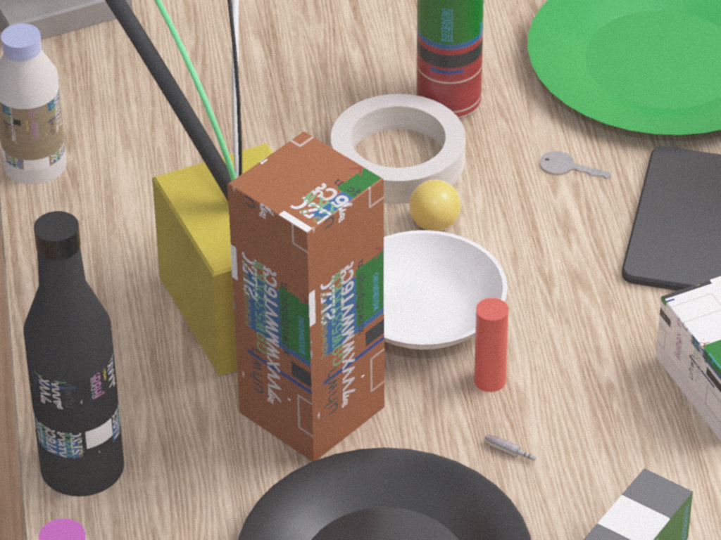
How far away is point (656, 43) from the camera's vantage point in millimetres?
2393

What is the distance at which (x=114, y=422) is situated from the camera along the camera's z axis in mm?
2003

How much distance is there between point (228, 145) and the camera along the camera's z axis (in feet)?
7.575

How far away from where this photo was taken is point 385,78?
2.369m

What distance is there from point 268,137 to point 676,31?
363 millimetres

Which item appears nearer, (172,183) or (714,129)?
(172,183)

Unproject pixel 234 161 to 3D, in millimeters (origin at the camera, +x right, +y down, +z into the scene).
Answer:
(-93, -80, 2103)

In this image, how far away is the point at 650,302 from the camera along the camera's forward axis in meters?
2.170

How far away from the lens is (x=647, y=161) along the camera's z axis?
229.0cm

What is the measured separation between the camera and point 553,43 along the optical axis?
238.1 centimetres

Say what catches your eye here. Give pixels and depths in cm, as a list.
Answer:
- ball (434,205): 220.3 cm
- bowl (436,287): 217.8 cm

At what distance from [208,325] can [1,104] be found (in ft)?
0.898

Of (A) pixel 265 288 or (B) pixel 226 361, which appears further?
(B) pixel 226 361

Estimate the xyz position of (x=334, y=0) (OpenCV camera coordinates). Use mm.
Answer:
(-22, -230, 2447)

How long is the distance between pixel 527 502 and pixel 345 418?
0.144 metres

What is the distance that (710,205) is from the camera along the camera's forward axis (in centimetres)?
223.8

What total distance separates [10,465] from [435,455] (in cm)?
101.1

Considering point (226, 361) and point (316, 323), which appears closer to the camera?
point (316, 323)
